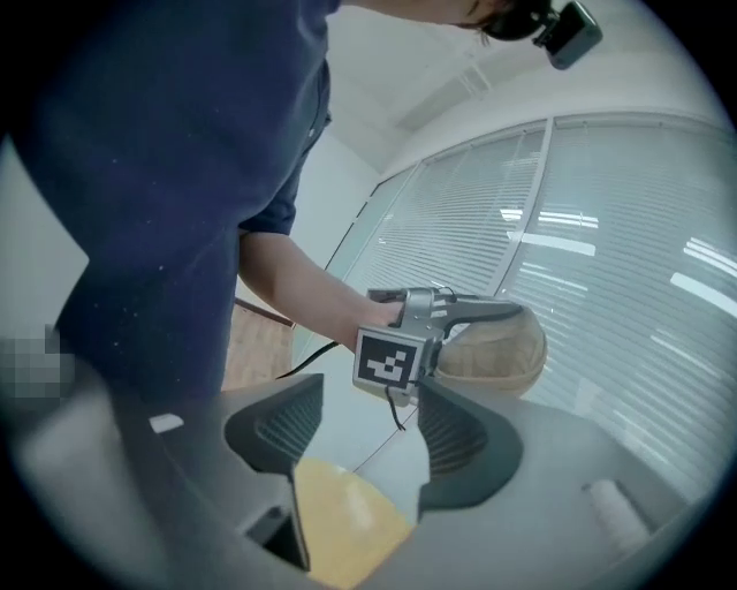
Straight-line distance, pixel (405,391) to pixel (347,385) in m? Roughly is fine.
0.8
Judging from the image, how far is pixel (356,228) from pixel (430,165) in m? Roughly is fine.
1.0
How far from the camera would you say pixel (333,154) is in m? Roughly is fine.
1.9
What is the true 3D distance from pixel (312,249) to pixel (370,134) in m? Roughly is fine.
1.8
